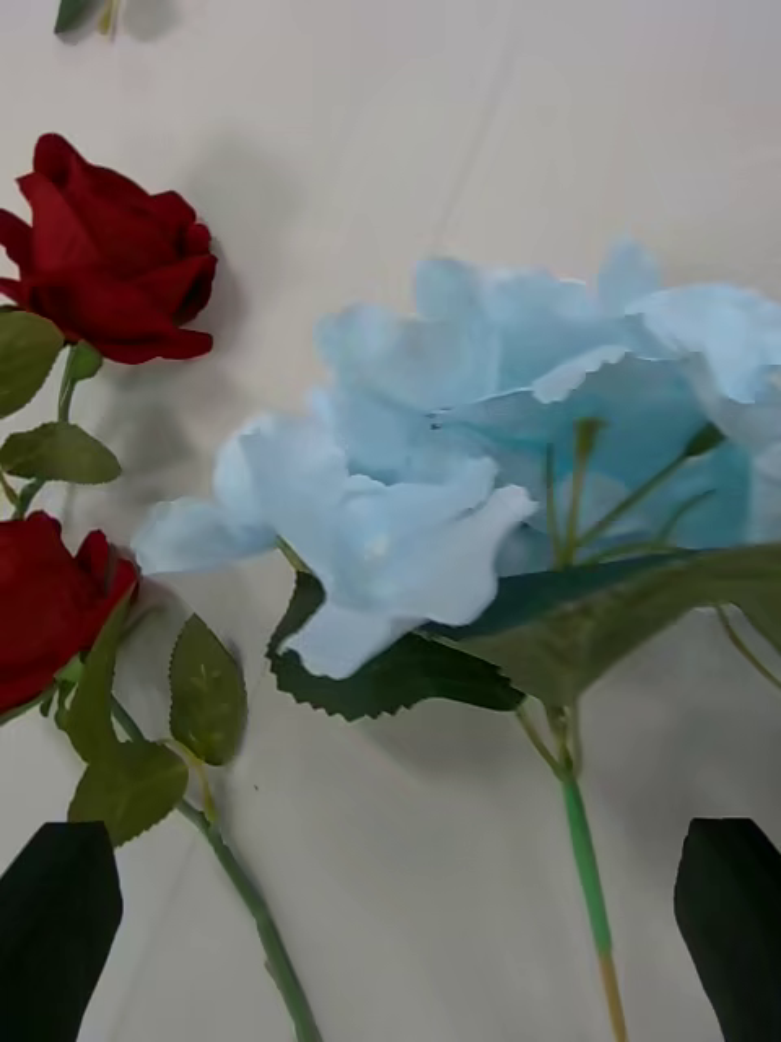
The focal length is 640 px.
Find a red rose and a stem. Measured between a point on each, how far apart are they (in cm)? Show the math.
Red rose: at (114, 266), depth ≈ 23.3 cm
Stem: at (277, 961), depth ≈ 22.3 cm
Difference in the image plane ≈ 25.6 cm
Depth difference = 23.3 − 22.3 = 1.0 cm
Straight-line distance = √(difference in the image plane² + depth difference²) = √(25.6² + 1.0²) = 25.6 cm
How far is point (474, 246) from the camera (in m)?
0.21
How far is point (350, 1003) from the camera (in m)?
0.21
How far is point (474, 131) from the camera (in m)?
0.22
